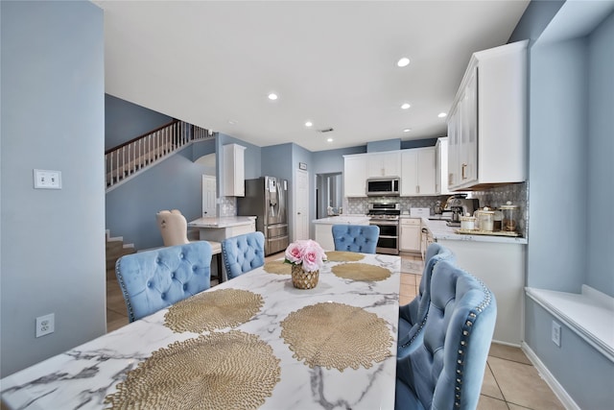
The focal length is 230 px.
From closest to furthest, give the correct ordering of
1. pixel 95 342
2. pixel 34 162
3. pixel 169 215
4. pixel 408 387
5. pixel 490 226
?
pixel 95 342 → pixel 408 387 → pixel 34 162 → pixel 490 226 → pixel 169 215

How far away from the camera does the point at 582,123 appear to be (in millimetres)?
1586

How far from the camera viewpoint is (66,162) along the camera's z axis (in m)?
1.54

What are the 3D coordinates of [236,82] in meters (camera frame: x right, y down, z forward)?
(-0.88, -1.53, 2.82)

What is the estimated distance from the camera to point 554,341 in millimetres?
1460

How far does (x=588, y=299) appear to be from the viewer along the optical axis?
1.51m

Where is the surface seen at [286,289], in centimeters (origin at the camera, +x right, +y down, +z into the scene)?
(-11, 45, 120)

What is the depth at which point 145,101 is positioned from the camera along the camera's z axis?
10.7ft

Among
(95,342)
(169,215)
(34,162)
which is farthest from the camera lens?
(169,215)

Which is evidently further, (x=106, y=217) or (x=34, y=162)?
(x=106, y=217)

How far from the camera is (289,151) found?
5641mm

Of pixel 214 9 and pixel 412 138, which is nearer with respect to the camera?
pixel 214 9

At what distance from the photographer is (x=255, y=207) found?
5.09 m

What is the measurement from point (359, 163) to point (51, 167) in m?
5.09

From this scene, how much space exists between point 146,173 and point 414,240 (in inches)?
255

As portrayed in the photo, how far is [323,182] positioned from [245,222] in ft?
12.8

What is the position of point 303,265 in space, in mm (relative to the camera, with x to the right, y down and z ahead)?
(-17, 303, 1138)

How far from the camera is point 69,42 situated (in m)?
1.58

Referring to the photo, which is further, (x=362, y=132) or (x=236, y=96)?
(x=362, y=132)

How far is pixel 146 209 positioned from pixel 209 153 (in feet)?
7.03

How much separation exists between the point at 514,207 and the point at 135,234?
6698 mm

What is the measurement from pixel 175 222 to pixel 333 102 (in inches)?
111

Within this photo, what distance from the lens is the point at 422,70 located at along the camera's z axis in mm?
2613
